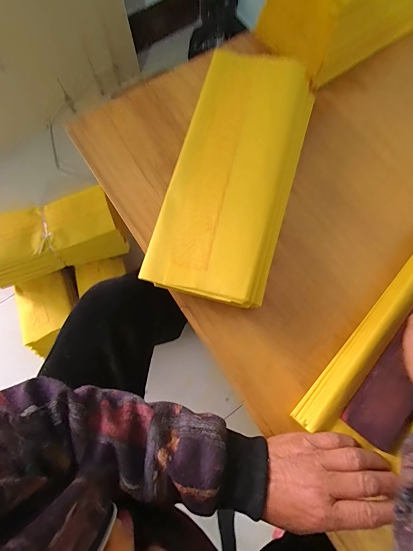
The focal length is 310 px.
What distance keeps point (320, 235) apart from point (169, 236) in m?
0.196

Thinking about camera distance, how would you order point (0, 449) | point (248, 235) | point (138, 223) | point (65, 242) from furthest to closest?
point (65, 242) → point (138, 223) → point (248, 235) → point (0, 449)

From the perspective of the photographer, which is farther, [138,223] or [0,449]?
[138,223]

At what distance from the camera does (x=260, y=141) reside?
0.371 metres

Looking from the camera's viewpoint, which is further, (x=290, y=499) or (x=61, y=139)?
(x=61, y=139)

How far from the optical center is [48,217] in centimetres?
66.4

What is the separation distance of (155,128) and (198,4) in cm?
97.4

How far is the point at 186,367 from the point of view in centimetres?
77.8

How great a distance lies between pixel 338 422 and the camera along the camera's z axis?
1.034 ft

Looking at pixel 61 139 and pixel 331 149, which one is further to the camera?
pixel 61 139

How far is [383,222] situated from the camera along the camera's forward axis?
403mm

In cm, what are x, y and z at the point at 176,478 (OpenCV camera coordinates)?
(-2.5, 17.5, 27.1)

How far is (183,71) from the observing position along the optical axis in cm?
48.9

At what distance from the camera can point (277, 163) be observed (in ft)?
1.174

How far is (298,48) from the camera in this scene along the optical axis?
1.465 feet

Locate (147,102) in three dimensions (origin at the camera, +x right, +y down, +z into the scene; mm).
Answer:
(-86, -251, 456)

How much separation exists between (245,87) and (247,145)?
0.078 m

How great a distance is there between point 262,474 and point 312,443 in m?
0.054

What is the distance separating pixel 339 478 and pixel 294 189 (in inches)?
12.82

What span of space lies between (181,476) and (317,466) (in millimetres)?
119

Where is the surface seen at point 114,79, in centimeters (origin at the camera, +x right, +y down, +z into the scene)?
(-29.4, -62.3, 99.8)

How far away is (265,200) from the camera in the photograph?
34.4 centimetres

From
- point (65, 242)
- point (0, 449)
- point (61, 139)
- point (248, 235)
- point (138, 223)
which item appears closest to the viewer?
point (0, 449)
